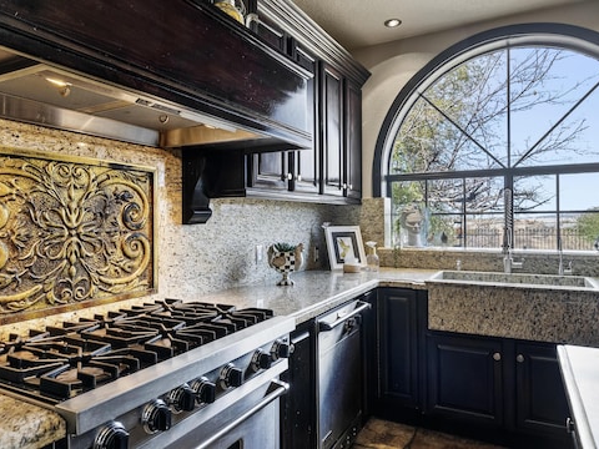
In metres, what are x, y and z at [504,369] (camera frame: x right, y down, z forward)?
(1.13, 0.80, 2.31)

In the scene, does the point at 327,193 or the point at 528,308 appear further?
the point at 327,193

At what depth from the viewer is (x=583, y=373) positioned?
0.99 m

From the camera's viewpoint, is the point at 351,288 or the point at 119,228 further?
the point at 351,288

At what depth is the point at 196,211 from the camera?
6.66 ft

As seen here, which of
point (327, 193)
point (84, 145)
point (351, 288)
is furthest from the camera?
point (327, 193)

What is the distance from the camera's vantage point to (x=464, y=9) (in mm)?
2856

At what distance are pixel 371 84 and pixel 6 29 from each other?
297 cm

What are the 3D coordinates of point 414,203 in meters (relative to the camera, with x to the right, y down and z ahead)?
(0.93, -0.17, 3.38)

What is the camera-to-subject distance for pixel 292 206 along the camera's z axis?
3002 mm

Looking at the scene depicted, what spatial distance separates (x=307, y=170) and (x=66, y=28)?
1.69 meters

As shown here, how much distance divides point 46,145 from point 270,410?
121 cm

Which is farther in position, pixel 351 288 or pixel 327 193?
pixel 327 193

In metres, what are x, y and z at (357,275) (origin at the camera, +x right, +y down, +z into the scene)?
(0.40, 0.35, 2.86)

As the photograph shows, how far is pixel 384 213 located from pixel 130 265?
7.05ft

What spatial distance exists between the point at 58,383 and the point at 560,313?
2296 millimetres

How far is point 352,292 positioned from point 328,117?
1209 mm

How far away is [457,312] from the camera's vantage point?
7.91 ft

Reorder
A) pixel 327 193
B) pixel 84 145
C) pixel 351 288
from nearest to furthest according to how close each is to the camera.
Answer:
1. pixel 84 145
2. pixel 351 288
3. pixel 327 193

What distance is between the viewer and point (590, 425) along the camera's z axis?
75 centimetres

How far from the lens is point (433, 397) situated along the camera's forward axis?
250 cm

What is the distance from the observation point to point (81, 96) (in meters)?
1.29

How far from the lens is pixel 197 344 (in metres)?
1.25
